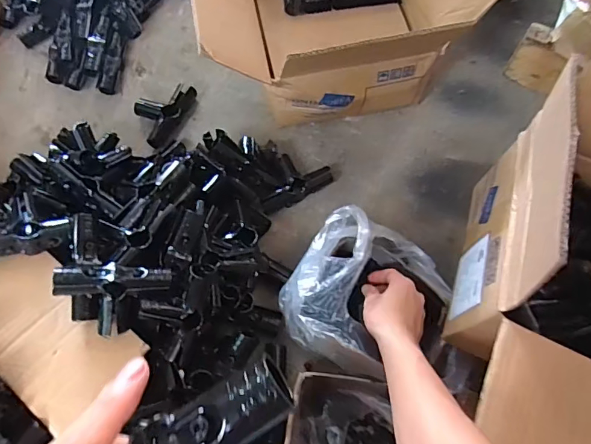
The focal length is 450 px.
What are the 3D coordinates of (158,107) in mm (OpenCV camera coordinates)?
(-251, -210, 829)

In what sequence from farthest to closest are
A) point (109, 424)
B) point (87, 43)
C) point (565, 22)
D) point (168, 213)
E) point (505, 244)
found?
point (87, 43) → point (565, 22) → point (168, 213) → point (505, 244) → point (109, 424)

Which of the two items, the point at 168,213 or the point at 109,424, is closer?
the point at 109,424

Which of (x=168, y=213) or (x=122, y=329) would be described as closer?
(x=122, y=329)

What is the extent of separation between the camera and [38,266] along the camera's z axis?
593 mm

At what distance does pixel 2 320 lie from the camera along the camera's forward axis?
1.828 feet

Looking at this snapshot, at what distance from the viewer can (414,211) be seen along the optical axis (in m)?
0.804

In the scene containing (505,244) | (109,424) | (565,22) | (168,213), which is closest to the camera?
(109,424)

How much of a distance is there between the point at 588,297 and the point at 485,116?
1.464 ft

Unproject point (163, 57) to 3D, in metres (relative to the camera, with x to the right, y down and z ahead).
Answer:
(-0.266, -0.332, 0.911)

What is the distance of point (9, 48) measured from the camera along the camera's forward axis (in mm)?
890

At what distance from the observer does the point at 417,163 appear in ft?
2.752

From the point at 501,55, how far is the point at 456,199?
42.9 centimetres

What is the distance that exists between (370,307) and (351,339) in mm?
48

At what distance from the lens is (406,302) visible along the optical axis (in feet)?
1.844

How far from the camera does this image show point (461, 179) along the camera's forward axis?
2.693 ft

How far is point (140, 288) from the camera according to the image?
546 mm

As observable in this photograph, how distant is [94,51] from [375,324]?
72.5 centimetres

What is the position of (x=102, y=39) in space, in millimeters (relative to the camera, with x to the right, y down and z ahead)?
(-372, -351, 869)

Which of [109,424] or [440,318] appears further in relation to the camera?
[440,318]

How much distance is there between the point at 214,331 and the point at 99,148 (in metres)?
0.359

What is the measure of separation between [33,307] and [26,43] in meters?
0.597

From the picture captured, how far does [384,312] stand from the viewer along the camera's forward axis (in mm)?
562
